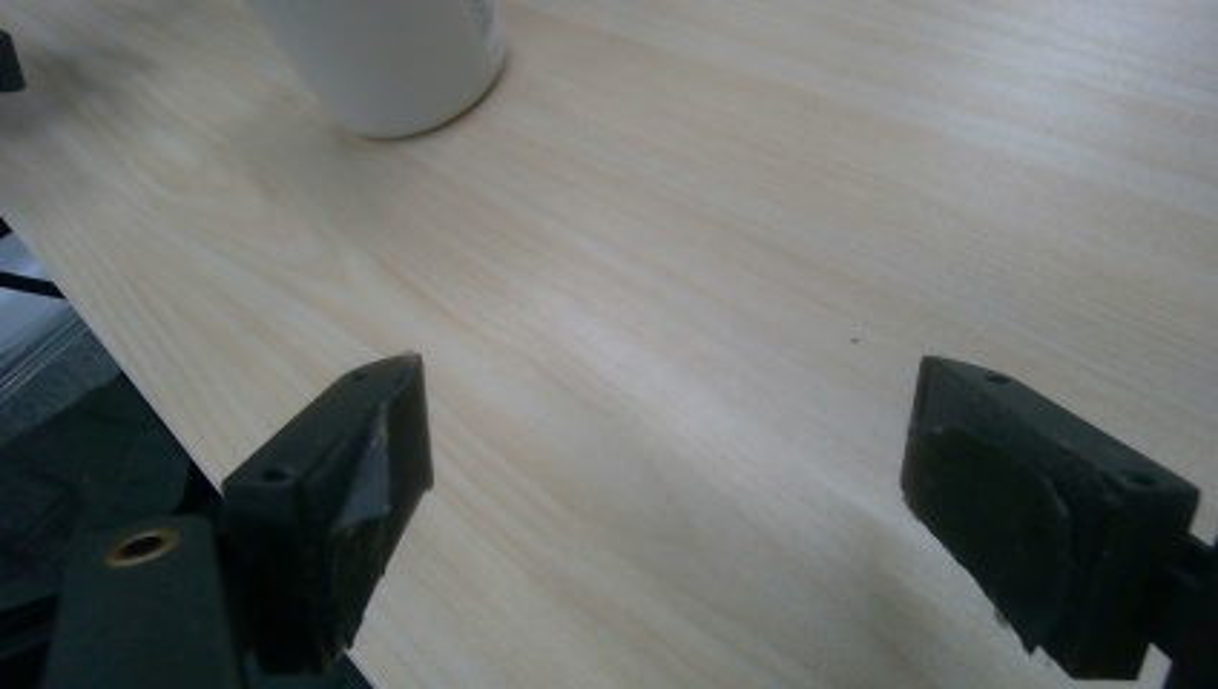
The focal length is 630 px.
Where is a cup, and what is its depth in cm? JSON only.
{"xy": [394, 55], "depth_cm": 19.2}
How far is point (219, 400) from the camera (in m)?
0.182
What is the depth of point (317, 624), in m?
0.066
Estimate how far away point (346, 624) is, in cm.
7.0
